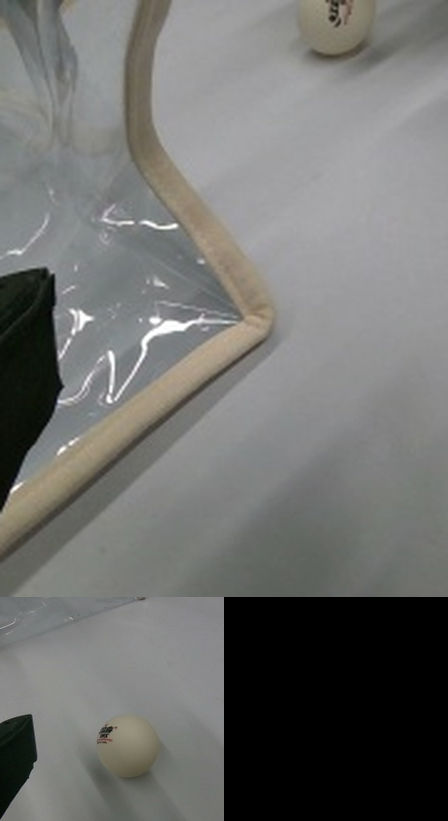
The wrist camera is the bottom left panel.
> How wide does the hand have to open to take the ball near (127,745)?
1.4 in
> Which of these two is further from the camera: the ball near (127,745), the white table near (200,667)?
the white table
